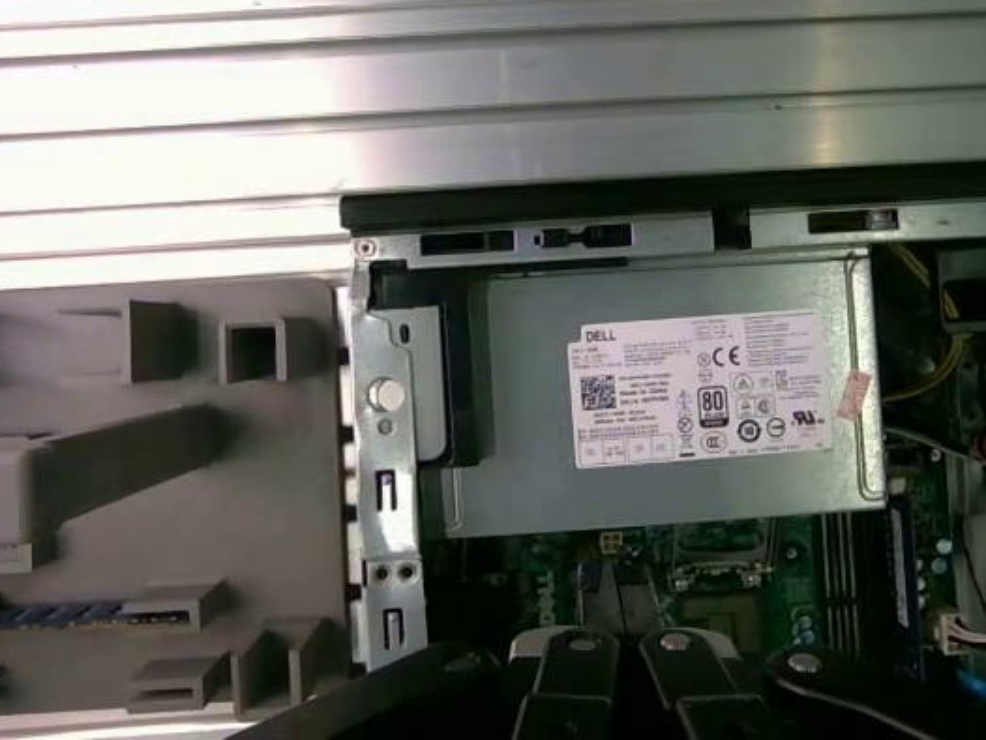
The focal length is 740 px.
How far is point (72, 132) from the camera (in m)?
0.379
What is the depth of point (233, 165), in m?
0.380
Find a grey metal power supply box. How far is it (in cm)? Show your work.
Position in the image: (666, 405)
Edge pixels: (492, 403), (866, 377)
Span in pixels = sqrt((866 - 492)**2 + (403 - 377)**2) = 375 px
Real span ~ 11.2 cm
Distance from the camera = focal length * real span / span in pixels = 740 * 11.2 / 375 = 22.1 cm
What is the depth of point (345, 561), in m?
0.372
